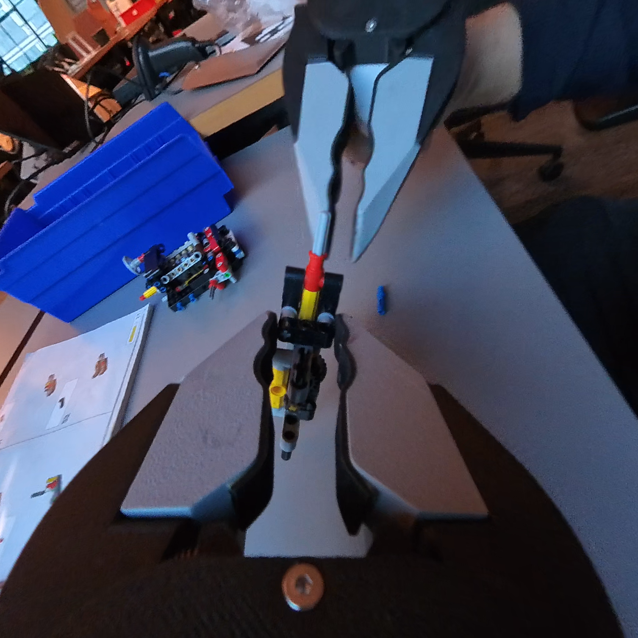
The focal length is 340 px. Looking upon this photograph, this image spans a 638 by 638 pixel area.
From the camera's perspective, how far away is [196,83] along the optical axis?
611 millimetres

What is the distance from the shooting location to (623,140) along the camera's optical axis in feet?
4.060

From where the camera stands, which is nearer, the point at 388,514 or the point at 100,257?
the point at 388,514

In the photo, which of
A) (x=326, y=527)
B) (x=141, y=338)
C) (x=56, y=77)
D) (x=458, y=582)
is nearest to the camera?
(x=458, y=582)

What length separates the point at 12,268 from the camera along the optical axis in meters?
0.373

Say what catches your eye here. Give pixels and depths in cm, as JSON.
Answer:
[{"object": "grey table", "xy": [472, 338], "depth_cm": 20.9}, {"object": "small brick assembly", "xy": [303, 329], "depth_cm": 13.3}, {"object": "grey axle", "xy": [320, 234], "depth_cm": 14.0}]

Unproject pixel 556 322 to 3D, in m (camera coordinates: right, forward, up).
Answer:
(0.132, 0.196, -0.004)

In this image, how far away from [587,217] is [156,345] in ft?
1.411

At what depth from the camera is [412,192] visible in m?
0.323

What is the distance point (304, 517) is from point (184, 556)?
0.137 meters

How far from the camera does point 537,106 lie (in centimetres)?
29.4

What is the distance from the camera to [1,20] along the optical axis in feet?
17.082

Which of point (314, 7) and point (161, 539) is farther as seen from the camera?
point (314, 7)

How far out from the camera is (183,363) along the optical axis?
0.299m

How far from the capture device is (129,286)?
1.438 feet

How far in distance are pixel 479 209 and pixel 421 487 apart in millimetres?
261

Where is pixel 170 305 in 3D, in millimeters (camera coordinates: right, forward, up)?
(-156, 355, 12)

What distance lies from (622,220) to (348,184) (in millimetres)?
251
